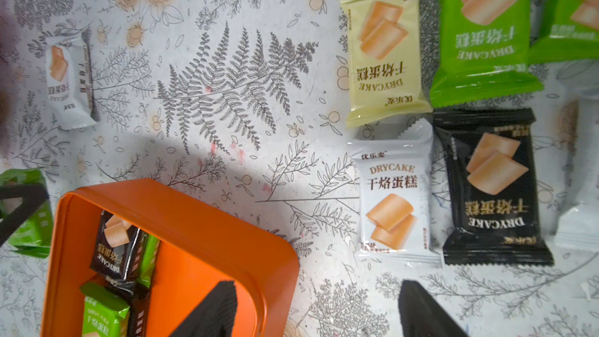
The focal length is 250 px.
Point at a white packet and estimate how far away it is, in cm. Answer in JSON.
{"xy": [68, 69], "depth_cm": 23.7}
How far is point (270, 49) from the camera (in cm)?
19.4
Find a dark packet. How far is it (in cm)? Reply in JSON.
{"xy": [485, 139], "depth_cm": 14.2}
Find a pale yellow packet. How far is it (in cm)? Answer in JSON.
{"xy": [383, 14], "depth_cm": 15.4}
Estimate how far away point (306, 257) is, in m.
0.193
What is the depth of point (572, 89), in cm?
14.0
